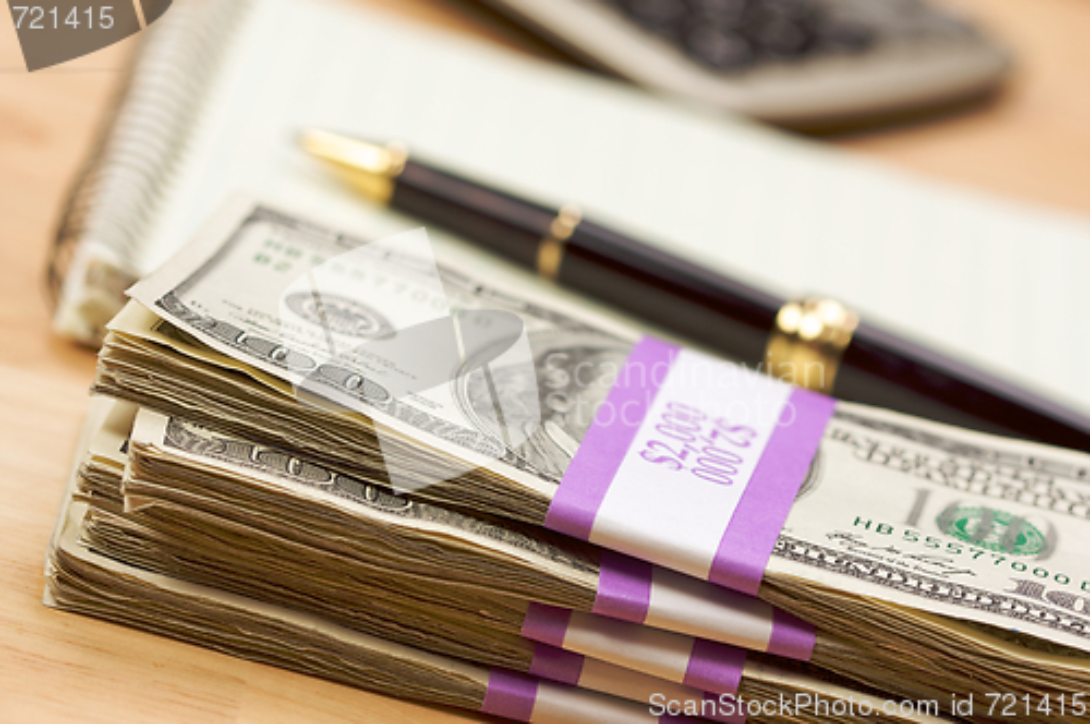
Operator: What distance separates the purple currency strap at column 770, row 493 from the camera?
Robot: 31.5 cm
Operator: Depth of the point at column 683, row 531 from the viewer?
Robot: 30.0 cm
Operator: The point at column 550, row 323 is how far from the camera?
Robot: 34.8 cm
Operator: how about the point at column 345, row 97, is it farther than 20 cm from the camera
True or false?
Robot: true
